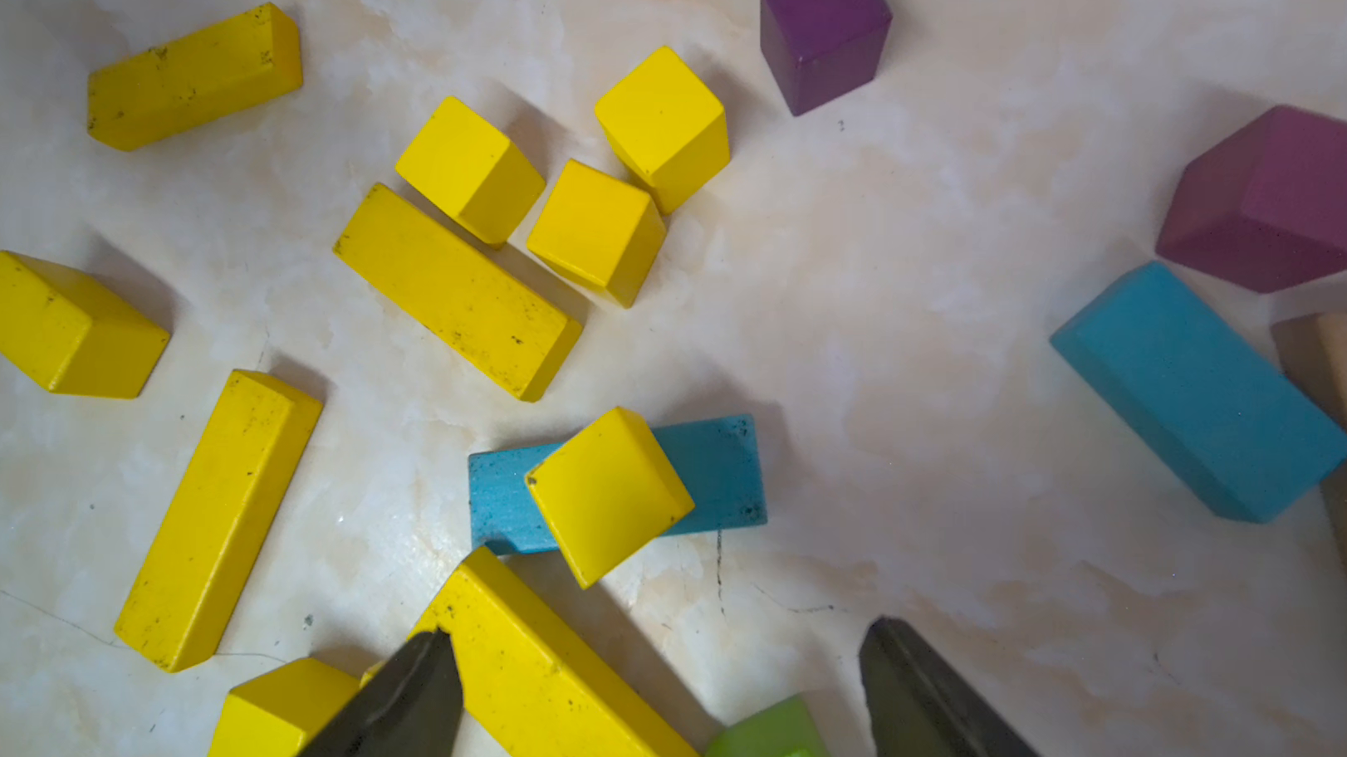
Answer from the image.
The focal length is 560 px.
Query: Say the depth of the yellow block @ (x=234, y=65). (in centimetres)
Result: Its depth is about 22.3 centimetres.
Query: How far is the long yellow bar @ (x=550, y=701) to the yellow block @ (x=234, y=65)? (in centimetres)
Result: approx 25.1 centimetres
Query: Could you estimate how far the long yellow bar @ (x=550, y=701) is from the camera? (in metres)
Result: It's roughly 0.152 metres from the lens.
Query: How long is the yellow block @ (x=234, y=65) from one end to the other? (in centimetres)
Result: Around 9.5 centimetres, longest side.
